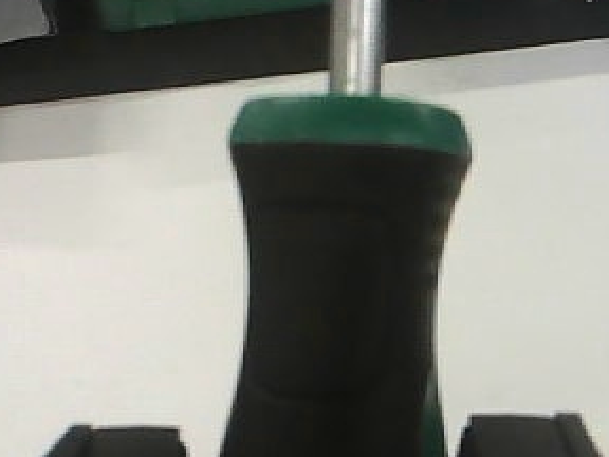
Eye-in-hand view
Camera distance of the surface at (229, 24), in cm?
approximately 93.7cm
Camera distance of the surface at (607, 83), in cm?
approximately 88.0cm
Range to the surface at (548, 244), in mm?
approximately 709mm
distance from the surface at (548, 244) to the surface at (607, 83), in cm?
approximately 23.5cm
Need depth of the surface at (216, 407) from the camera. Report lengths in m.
approximately 0.607m
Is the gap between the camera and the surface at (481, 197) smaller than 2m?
yep
